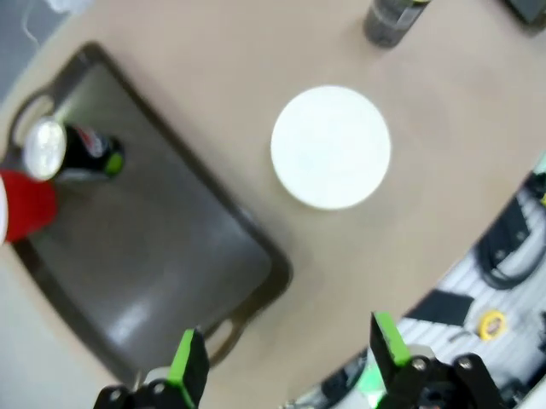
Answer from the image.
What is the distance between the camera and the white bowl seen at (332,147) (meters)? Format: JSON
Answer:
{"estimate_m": 0.280}
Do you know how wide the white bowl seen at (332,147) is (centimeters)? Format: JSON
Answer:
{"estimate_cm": 11.5}
